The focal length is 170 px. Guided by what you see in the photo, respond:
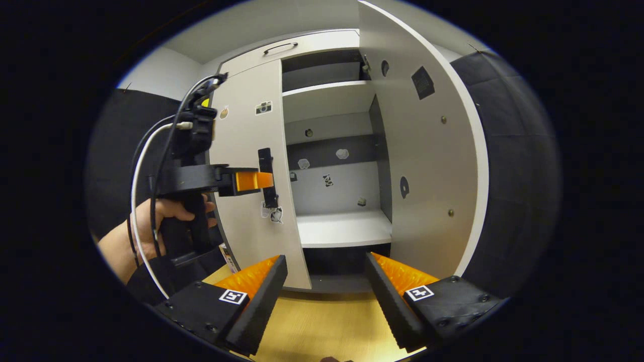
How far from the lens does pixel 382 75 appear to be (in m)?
0.231

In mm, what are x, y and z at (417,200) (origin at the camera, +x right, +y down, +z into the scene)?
(137, 26, 203)

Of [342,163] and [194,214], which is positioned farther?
[342,163]

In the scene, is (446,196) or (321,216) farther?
(321,216)

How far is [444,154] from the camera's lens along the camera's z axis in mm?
121

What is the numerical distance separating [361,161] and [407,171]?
39.7cm

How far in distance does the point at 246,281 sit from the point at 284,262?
0.178 feet

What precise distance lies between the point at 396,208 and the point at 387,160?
0.193m

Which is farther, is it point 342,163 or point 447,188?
point 342,163

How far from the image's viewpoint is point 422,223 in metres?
0.184

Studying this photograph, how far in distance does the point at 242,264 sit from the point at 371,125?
0.760m

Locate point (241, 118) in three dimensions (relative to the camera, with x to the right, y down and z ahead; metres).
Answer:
(-0.220, -0.204, 0.361)

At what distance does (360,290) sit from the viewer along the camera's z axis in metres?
0.405

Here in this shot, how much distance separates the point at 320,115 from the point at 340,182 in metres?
0.325

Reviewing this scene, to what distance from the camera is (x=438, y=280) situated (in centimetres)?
6.3

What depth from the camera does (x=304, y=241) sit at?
42.1cm

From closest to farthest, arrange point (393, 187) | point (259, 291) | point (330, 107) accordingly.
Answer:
point (259, 291), point (393, 187), point (330, 107)

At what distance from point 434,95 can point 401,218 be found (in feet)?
0.817

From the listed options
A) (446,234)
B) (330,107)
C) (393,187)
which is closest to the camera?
(446,234)

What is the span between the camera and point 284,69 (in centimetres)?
42.8

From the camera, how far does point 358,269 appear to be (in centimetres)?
52.7

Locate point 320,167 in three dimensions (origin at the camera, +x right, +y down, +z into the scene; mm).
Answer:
(-11, -81, 655)

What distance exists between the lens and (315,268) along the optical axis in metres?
0.573
